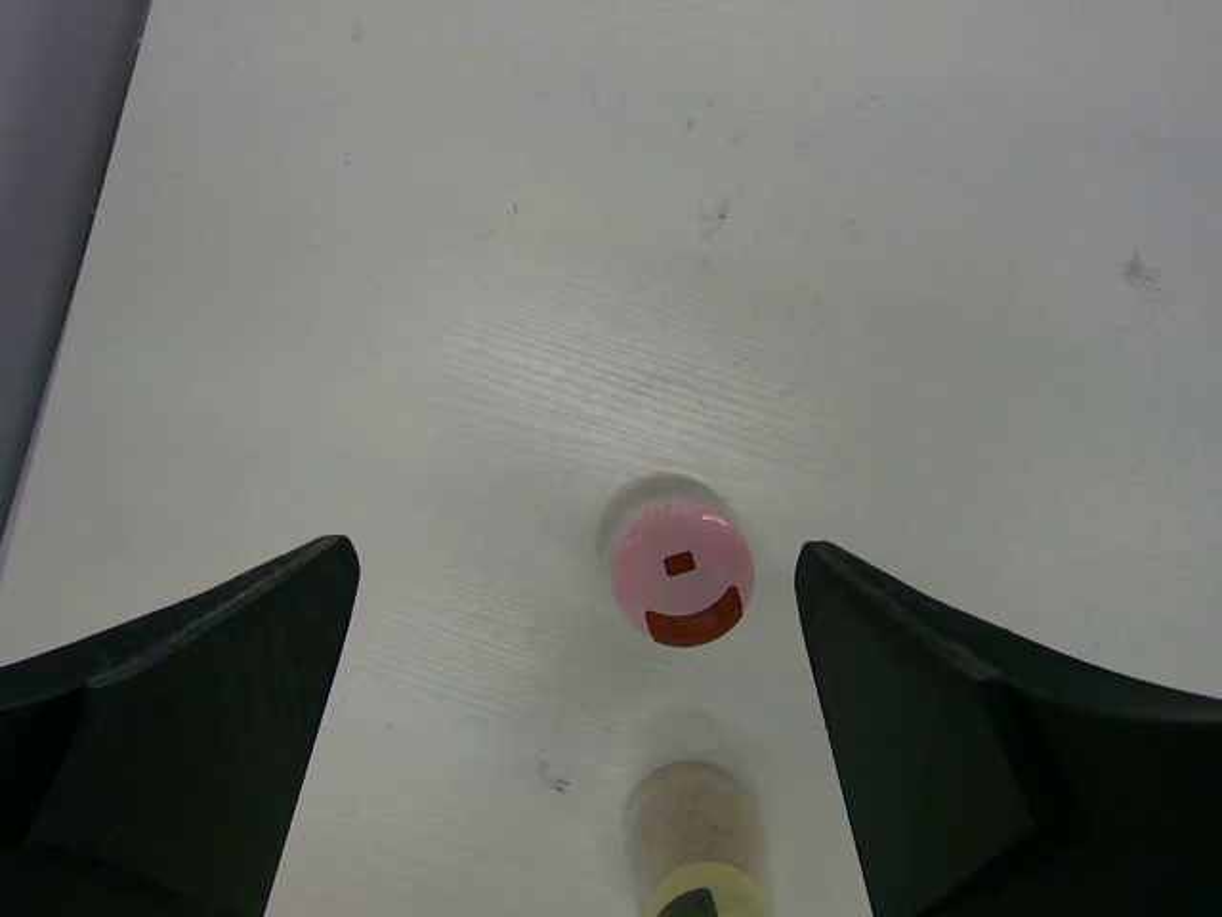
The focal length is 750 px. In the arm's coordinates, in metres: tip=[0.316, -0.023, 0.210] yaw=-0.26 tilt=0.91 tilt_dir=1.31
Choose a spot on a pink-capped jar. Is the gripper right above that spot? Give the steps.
Pink-capped jar: pixel (676, 553)
Going straight down, the gripper lands at: (590, 519)
Offset right in the picture ≈ 0.029 m
Offset up in the picture ≈ -0.006 m
Picture right, in the arm's axes = (cos(yaw), sin(yaw)) = (cos(-0.26), sin(-0.26)) = (0.966, -0.257)
Picture up, in the arm's axes = (-sin(yaw), cos(yaw)) = (0.257, 0.966)
Move = offset right · picture right + offset up · picture up = 0.029 · (0.966, -0.257) + (-0.006) · (0.257, 0.966) = (0.026, -0.013) m
Target = tip + move = (0.316, -0.023) + (0.026, -0.013) = (0.342, -0.036) m
Length of the move = √(0.026² + (-0.013)²) = 0.029 m
Lined up (within 0.02 m)? 0.029 ≥ 0.02, so no
